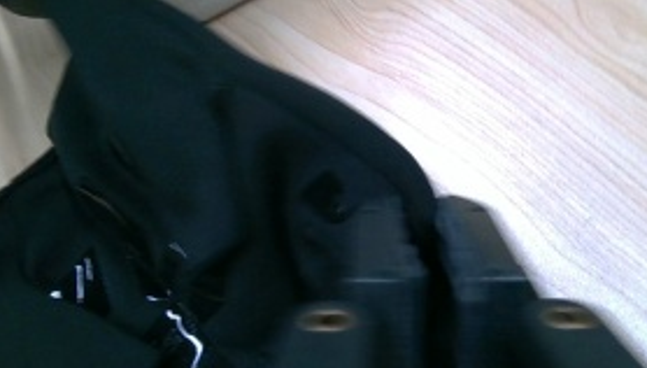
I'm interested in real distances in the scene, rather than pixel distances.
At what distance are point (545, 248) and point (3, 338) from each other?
0.198 meters

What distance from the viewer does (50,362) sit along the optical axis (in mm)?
180

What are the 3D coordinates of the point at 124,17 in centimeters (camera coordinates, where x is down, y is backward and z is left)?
(-4.4, -14.0, 5.2)

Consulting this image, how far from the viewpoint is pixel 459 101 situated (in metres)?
0.221

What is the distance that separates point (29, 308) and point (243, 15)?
17.6 cm

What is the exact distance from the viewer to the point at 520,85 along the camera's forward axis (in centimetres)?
21.8

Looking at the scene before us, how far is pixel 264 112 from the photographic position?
0.429 ft

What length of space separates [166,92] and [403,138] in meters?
0.110

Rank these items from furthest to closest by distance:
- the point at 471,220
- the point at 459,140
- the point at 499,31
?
the point at 499,31
the point at 459,140
the point at 471,220

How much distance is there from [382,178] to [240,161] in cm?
3.8

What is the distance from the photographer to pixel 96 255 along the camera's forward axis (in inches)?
7.74

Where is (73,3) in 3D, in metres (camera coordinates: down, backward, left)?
(-0.048, -0.142, 0.065)

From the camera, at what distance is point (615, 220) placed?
0.176m

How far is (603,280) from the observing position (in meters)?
0.166

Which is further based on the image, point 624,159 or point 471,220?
point 624,159

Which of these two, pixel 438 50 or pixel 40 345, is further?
pixel 438 50

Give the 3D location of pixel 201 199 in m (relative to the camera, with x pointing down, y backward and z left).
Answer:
(0.004, -0.136, 0.031)

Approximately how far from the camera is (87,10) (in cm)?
14.2

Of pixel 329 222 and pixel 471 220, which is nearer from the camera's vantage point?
pixel 471 220

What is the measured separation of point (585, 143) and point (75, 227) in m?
0.204

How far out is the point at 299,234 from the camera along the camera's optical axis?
0.135 m

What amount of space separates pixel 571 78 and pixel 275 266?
159mm

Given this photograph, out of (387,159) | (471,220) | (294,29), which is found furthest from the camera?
(294,29)
